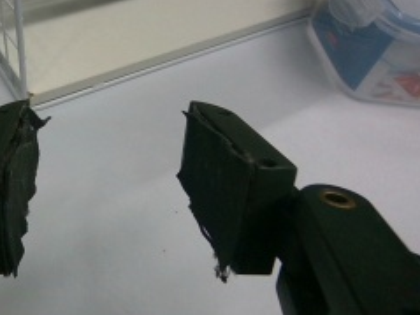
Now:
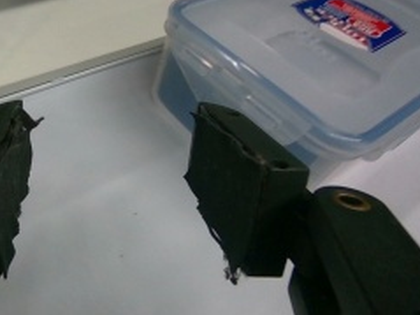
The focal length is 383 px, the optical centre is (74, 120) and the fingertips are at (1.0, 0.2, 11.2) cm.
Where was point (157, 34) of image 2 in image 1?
[194, 39]
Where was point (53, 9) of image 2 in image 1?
[93, 18]
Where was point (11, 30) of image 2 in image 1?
[53, 39]
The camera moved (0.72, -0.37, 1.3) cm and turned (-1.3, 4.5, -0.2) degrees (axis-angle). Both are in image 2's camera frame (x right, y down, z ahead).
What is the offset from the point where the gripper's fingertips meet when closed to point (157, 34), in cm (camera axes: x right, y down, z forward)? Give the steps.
In image 1: (194, 39)
Lens distortion: small
Corrected for the turn = (194, 39) rotated by (1.3, -4.5, 0.2) degrees = (162, 32)
Shift in x = 162 − 157 = 5 px, too small to triangulate
Depth ≈ 29.4 cm
Right of the camera = (x − centre x) × depth / focal length = (157 − 74) × 29.4 / 383 = 6.4 cm
Down from the camera = (y − centre y) × depth / focal length = (34 − 120) × 29.4 / 383 = -6.6 cm
From the fingertips = (right, down, depth) − fingertips = (6.4, -6.6, 29.4) − (1.0, 0.2, 11.2) = (5.4, -6.8, 18.2) cm
Would the fingertips close on that exact spot? no
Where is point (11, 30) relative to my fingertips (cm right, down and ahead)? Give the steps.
In image 1: (53, 39)
Lens distortion: small
Corrected for the turn = (53, 39) rotated by (1.3, -4.5, 0.2) degrees = (23, 29)
Shift in x = 23 − 11 = 12 px
Pixels from centre = 23 − 74 = -51 px
Depth = (focal length × move right − pixels from centre × move ahead) / shift = (383 × 0.72 − (-51) × 1.3) / 12 = (275.76 − (-66.3)) / 12 = 342.06 / 12 = 28.5 cm
Right of the camera = (x − centre x) × depth / focal length = (11 − 74) × 28.5 / 383 = -4.7 cm
Down from the camera = (y − centre y) × depth / focal length = (30 − 120) × 28.5 / 383 = -6.7 cm
From the fingertips = (right, down, depth) − fingertips = (-4.7, -6.7, 28.5) − (1.0, 0.2, 11.2) = (-5.7, -6.9, 17.3) cm
Would the fingertips close on that exact spot? no
